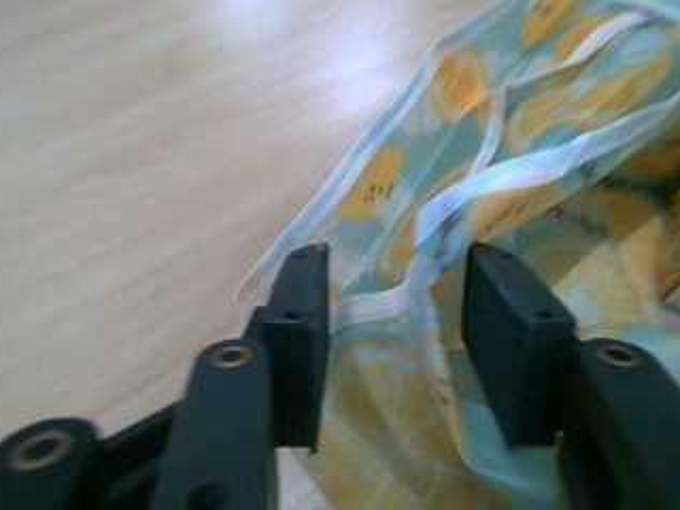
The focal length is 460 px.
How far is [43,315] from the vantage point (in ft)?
0.546

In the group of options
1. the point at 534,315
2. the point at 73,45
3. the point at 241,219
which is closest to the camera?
the point at 534,315

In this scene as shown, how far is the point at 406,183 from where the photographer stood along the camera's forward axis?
17.6cm

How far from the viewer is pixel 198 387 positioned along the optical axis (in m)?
0.064

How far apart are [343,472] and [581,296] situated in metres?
0.097

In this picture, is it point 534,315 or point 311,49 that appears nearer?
point 534,315

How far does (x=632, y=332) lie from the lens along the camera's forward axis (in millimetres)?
142

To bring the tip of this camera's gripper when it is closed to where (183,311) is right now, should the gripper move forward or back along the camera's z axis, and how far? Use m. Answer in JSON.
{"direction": "forward", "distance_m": 0.050}

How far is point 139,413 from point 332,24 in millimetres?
221

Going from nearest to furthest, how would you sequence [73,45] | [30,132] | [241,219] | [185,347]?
[185,347] → [241,219] → [30,132] → [73,45]

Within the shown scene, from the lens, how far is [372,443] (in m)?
0.115

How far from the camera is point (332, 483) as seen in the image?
0.109m

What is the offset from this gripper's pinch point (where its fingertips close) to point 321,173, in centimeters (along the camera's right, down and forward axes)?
(-2.0, -4.2, 8.1)

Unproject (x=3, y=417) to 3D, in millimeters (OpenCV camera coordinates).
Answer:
(-106, 51, 146)

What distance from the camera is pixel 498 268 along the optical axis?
0.292ft

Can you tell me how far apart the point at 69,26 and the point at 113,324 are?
217 mm

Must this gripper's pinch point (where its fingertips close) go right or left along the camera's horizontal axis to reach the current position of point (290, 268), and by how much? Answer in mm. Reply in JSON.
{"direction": "left", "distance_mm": 22}

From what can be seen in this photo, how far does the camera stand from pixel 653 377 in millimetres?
62

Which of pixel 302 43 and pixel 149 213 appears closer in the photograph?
pixel 149 213

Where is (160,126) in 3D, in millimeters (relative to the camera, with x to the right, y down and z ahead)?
(-85, -61, 221)

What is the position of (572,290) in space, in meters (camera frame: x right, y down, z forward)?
(0.078, 0.012, 0.153)

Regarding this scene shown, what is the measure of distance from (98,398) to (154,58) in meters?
0.188

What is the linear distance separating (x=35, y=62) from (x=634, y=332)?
31.8 centimetres

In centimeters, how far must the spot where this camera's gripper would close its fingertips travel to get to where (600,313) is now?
8.1

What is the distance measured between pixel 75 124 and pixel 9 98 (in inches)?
1.95

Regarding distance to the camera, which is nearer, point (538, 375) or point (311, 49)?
point (538, 375)

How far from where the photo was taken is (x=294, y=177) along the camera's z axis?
19.5 cm
